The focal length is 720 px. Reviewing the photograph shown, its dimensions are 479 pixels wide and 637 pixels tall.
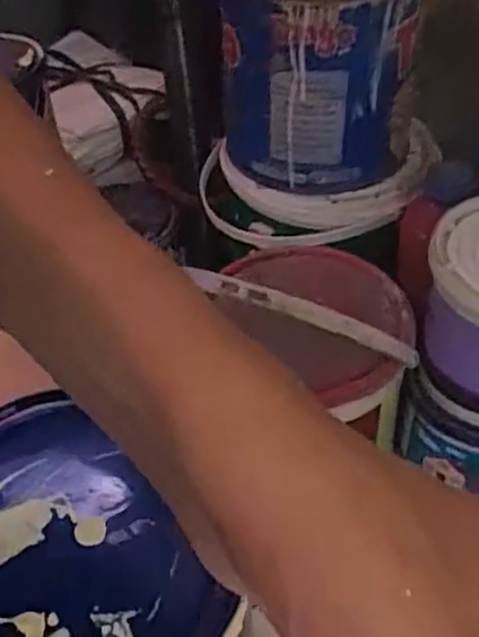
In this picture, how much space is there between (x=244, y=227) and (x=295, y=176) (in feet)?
0.218

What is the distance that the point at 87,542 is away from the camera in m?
0.352

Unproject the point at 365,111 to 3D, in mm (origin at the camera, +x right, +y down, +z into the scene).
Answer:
(87, -144, 497)

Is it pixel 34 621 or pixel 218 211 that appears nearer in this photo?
pixel 34 621

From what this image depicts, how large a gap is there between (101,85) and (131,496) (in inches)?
22.44

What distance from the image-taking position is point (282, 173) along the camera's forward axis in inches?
20.91

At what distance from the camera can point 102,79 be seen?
805 mm

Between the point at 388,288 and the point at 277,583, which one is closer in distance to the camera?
the point at 277,583

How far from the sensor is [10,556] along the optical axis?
0.351 meters

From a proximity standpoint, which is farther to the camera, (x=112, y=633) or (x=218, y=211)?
(x=218, y=211)

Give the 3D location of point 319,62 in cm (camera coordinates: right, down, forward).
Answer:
(5.1, -16.5, 46.1)

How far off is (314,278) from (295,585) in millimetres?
395

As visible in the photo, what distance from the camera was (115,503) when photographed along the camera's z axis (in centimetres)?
36.2

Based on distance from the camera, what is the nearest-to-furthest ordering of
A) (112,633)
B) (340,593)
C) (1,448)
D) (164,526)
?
(340,593), (112,633), (164,526), (1,448)

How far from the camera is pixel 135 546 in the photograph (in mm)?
348

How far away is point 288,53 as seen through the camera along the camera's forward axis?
45.5 centimetres

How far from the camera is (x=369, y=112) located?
0.500 meters

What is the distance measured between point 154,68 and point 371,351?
51.6 cm

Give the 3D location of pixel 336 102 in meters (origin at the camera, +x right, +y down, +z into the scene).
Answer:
(0.066, -0.148, 0.489)

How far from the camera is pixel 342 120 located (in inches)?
19.66

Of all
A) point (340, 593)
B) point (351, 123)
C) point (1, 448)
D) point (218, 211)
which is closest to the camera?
point (340, 593)

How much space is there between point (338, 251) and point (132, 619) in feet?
1.004

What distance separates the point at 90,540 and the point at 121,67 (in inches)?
24.32
